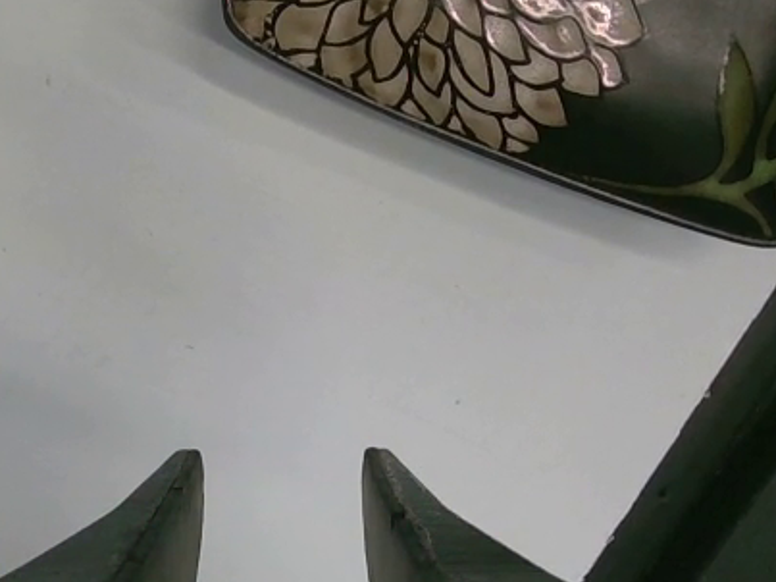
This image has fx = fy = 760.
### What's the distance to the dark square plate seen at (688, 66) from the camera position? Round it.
23 cm

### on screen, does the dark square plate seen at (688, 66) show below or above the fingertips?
above

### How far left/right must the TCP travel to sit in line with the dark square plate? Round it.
13 cm to the right

